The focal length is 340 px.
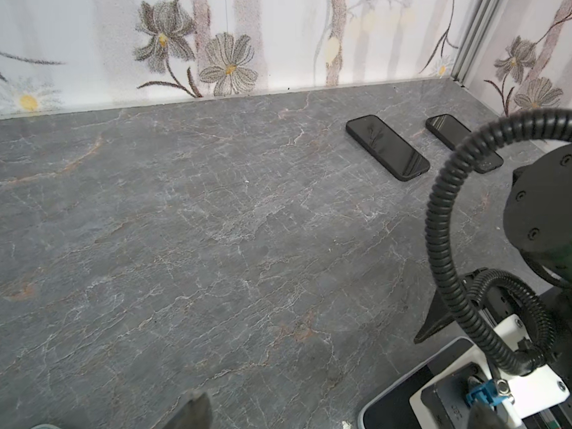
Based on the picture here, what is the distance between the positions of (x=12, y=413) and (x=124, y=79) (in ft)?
1.454

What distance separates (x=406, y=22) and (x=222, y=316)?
68.3cm

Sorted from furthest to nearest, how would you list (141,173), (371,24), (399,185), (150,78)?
(371,24)
(150,78)
(399,185)
(141,173)

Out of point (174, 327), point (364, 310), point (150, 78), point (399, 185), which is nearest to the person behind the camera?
point (174, 327)

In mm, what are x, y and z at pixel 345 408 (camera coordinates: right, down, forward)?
(54, 160, 288)

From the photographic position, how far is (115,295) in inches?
13.63

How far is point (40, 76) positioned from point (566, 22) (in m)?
0.917

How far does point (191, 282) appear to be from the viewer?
1.183 ft

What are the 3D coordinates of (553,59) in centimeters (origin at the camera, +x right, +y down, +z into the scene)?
(56.6, -30.9, 63.6)

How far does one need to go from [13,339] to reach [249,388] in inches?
7.78

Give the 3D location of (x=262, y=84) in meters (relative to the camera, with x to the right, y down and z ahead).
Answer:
(-0.038, -0.232, 0.664)

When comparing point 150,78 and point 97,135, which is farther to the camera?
point 150,78

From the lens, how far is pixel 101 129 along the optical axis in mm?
509

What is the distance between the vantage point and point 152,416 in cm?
28.0

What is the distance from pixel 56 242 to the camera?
38.2cm

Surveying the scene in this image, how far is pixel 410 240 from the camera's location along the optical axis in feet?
1.379

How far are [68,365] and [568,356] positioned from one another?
371 millimetres

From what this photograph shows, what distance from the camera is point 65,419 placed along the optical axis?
0.279m

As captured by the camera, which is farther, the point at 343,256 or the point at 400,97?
the point at 400,97

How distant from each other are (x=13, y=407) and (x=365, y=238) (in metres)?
0.347

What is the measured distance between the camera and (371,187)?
484 millimetres

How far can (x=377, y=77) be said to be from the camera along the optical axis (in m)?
0.762
